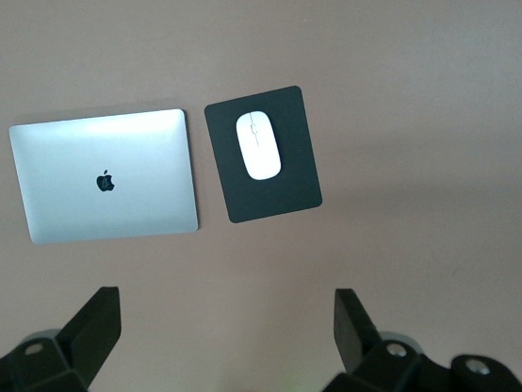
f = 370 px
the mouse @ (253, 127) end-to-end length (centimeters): 11
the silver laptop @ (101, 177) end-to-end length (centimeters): 30
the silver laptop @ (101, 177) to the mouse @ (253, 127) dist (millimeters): 276
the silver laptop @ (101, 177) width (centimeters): 21
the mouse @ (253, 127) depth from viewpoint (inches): 23
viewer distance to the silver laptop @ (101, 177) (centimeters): 63
